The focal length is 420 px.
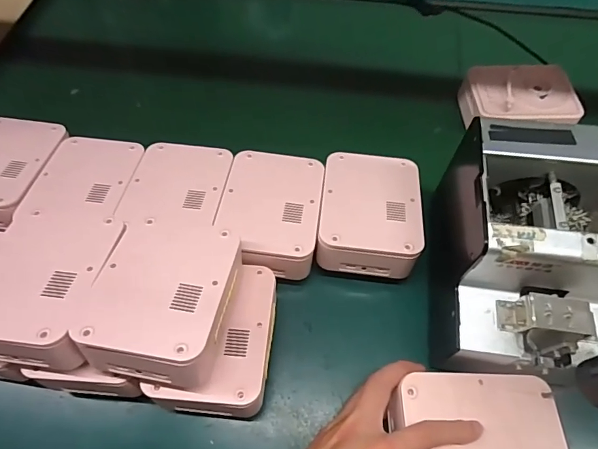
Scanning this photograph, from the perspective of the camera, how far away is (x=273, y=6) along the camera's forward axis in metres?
0.832

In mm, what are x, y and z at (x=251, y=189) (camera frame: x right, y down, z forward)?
(-48, -36, 431)

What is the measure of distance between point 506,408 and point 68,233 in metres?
0.386

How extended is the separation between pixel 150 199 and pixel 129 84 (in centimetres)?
30.4

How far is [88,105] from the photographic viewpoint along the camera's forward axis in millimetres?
569

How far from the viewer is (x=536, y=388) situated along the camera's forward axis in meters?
0.342

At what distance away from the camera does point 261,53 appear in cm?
86.3

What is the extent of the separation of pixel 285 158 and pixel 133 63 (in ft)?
1.450

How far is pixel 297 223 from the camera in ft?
1.330

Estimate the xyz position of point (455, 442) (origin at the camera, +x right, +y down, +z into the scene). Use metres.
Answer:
(0.114, 0.159, 0.304)

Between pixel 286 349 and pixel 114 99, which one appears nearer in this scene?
pixel 286 349

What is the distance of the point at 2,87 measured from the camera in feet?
1.989

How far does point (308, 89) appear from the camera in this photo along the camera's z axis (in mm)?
676

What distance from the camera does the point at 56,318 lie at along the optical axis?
300 millimetres

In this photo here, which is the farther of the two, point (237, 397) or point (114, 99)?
point (114, 99)

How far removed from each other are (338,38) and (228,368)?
2.480 ft

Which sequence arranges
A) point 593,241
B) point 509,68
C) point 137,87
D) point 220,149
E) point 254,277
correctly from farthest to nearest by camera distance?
1. point 137,87
2. point 509,68
3. point 220,149
4. point 254,277
5. point 593,241

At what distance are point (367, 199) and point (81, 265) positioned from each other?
0.872 ft

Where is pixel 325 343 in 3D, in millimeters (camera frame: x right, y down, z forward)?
(26, 117, 410)

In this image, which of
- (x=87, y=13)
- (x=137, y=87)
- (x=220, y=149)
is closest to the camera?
(x=220, y=149)

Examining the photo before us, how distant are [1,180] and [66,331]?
0.228 m

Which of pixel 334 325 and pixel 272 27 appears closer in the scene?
pixel 334 325

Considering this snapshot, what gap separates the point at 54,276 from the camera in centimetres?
32.5
